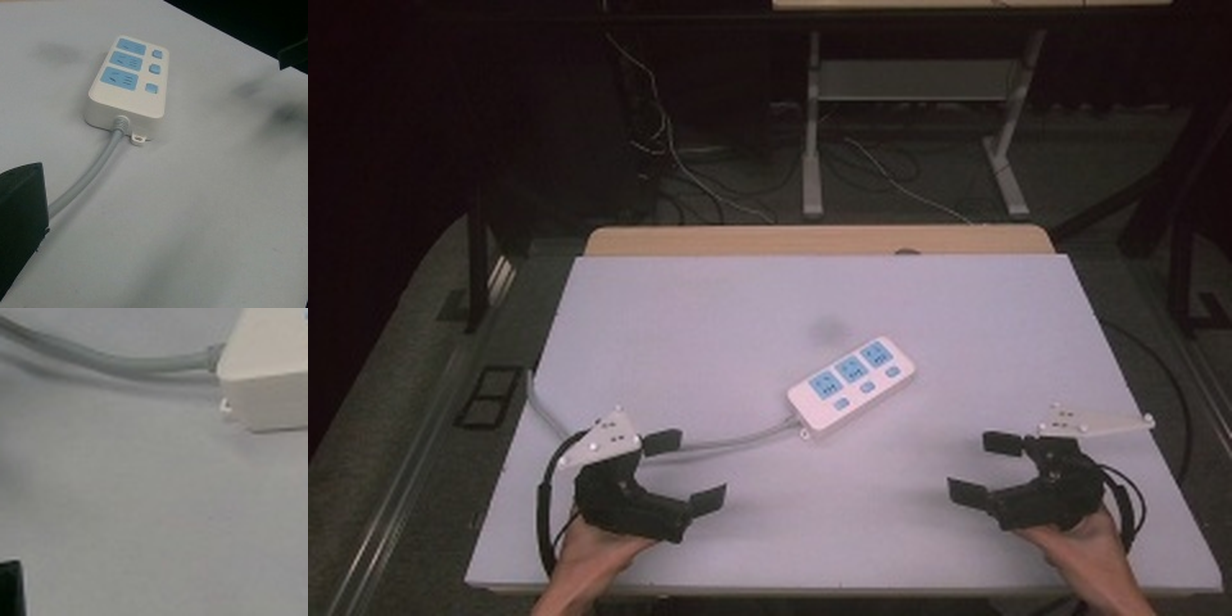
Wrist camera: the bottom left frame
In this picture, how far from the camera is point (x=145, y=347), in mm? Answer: It's about 349 mm away.
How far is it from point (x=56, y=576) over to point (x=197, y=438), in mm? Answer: Roughly 81 mm.
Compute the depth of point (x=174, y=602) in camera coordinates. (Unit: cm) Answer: Roughly 21.6 cm from the viewpoint.
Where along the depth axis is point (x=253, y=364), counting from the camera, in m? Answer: It's about 0.242 m away.
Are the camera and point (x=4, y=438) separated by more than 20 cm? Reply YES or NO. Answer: YES
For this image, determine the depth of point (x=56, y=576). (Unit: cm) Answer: It's roughly 25.3 cm from the lens.
